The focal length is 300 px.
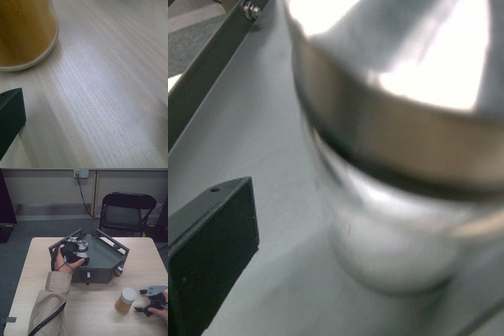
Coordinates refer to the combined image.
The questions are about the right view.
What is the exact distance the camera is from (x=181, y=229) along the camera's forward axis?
70 millimetres

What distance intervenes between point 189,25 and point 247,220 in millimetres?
1896

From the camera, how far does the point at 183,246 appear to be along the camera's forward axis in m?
0.067

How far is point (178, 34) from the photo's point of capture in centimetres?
164.5

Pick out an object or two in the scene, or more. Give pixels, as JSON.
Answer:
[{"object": "funnel", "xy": [433, 119]}, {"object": "clear vessel", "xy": [385, 245]}]

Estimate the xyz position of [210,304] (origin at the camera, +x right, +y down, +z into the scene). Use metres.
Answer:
(-0.030, 0.033, 0.077)

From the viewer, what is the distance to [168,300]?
0.064 m

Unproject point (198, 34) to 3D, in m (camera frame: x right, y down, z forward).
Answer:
(-0.703, -0.688, 1.635)

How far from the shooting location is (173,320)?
0.213ft

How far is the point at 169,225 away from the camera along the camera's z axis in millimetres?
72

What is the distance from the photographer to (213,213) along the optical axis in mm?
77

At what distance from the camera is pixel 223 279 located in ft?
0.269
